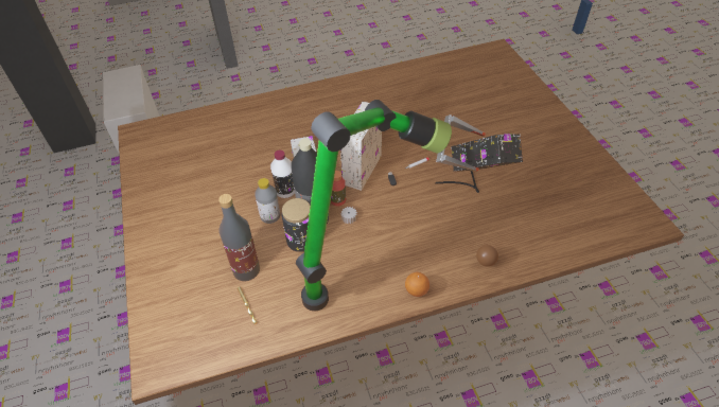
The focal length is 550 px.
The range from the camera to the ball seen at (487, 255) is 146 centimetres.
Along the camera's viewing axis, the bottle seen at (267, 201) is 152 centimetres out.
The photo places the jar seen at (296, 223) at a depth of 143 centimetres.
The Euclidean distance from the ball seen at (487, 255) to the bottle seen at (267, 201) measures 61 centimetres.
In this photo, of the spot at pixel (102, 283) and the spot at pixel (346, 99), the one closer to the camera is the spot at pixel (346, 99).
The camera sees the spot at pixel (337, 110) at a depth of 191 centimetres.
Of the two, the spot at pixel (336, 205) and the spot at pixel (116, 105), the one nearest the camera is the spot at pixel (336, 205).
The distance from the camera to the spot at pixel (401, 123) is 130 centimetres.
